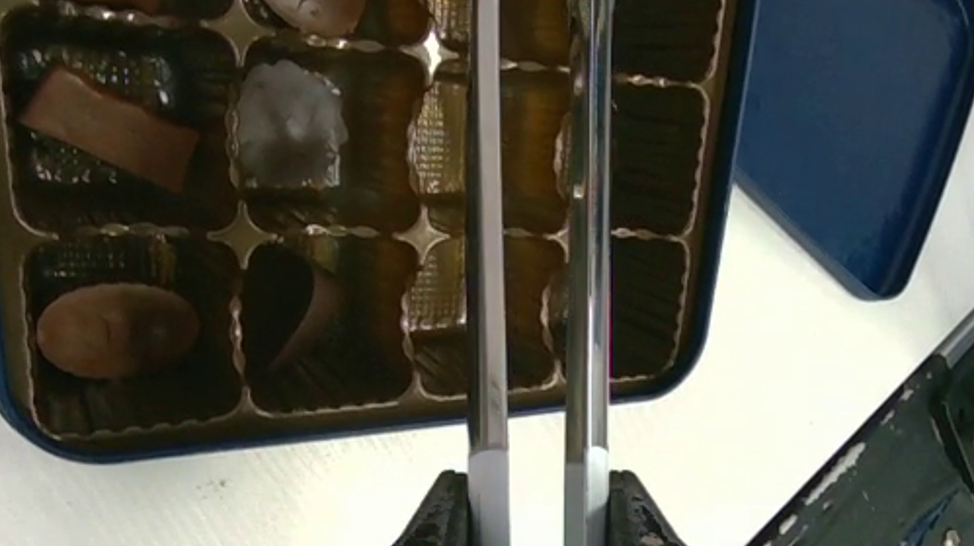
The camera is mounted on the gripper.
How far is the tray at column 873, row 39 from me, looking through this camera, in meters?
~0.403 m
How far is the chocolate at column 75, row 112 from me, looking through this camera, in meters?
~0.164 m
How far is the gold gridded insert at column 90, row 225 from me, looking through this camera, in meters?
~0.169 m
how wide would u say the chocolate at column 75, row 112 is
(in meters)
~0.013 m
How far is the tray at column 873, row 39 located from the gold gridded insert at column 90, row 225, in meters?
~0.365 m
